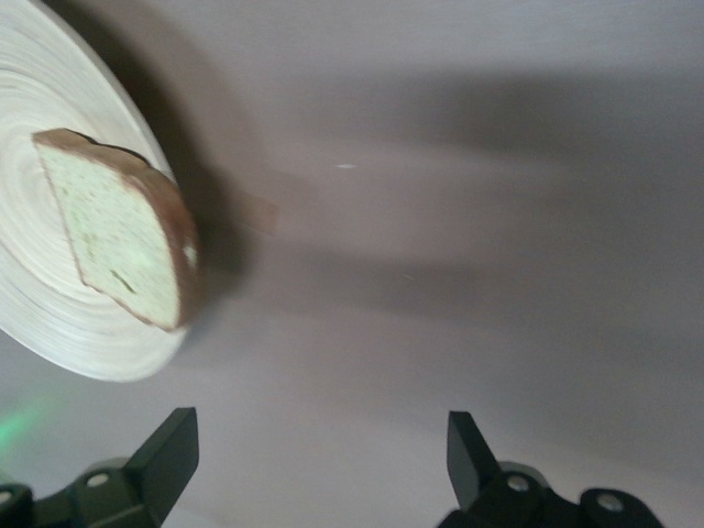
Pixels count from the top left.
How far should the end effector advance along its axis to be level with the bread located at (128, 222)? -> 9.3 centimetres.
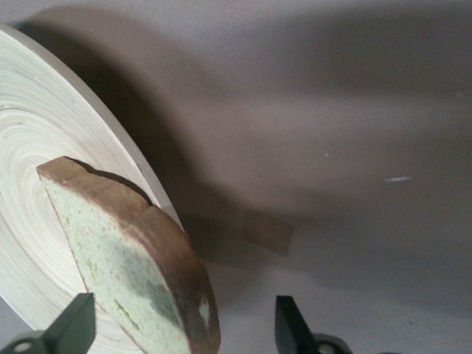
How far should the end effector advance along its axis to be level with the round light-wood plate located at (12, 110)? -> 7.0 centimetres.
